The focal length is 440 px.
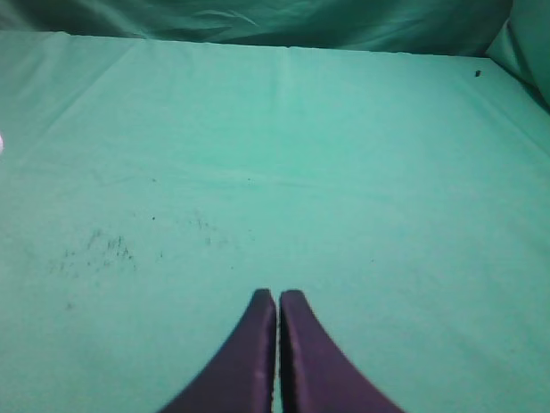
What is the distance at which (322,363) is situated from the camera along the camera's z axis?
0.081m

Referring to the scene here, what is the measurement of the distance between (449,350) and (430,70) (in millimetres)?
459

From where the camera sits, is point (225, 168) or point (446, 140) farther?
point (446, 140)

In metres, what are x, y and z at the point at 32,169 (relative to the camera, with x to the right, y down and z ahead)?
(-0.223, -0.034, 0.406)

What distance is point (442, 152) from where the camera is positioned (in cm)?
44.3

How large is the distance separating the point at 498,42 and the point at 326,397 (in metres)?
0.716

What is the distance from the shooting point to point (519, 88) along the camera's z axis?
57.0cm

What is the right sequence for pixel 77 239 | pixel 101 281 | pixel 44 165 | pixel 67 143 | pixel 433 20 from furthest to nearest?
pixel 433 20
pixel 67 143
pixel 44 165
pixel 77 239
pixel 101 281

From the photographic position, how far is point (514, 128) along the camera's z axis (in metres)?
0.486

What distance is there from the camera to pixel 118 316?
284 mm

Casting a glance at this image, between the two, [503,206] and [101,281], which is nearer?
[101,281]

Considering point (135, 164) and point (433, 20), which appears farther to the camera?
point (433, 20)

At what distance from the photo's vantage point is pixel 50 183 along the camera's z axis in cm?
39.1

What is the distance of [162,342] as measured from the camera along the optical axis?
0.270 meters

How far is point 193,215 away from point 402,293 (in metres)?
0.173

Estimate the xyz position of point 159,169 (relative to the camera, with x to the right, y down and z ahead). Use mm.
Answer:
(-108, -34, 410)

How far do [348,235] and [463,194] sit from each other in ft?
0.400

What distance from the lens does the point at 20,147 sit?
17.16 inches

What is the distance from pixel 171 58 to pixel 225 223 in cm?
36.8

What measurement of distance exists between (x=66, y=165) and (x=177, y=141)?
0.106m

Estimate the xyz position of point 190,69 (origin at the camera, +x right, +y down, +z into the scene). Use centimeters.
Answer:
(-11.6, -18.8, 59.6)

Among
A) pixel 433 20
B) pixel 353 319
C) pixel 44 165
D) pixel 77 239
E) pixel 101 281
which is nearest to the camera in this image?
pixel 353 319

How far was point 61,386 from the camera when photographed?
247mm
